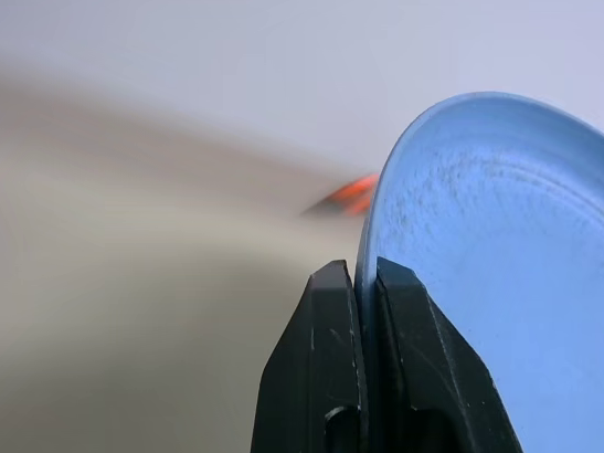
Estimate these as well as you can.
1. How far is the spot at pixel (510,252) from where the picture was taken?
Estimated at 0.158 m.
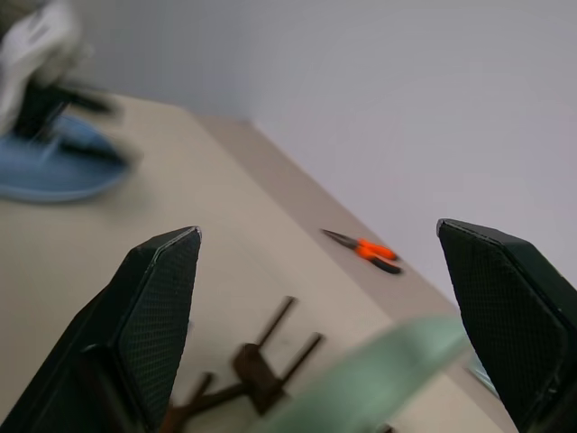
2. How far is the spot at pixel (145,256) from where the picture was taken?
Estimated at 0.072 m.
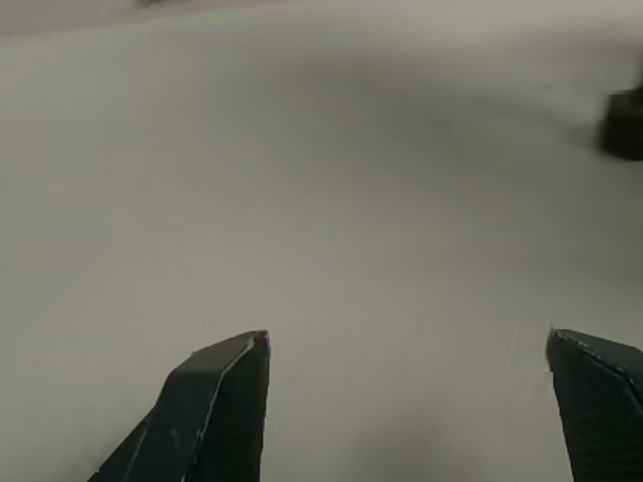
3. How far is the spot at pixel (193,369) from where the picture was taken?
Estimated at 0.079 m.
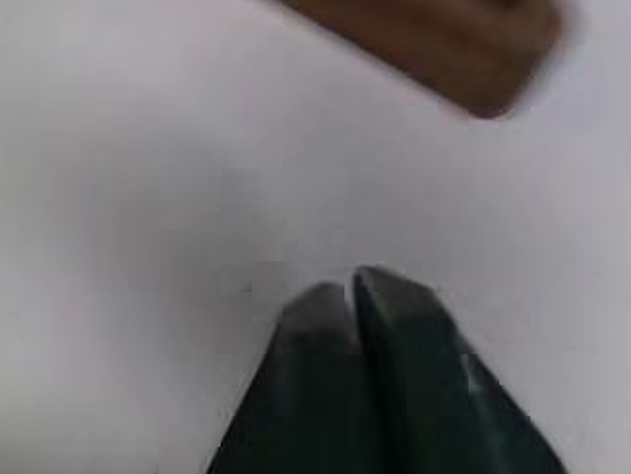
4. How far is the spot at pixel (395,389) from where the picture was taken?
Estimated at 0.068 m.
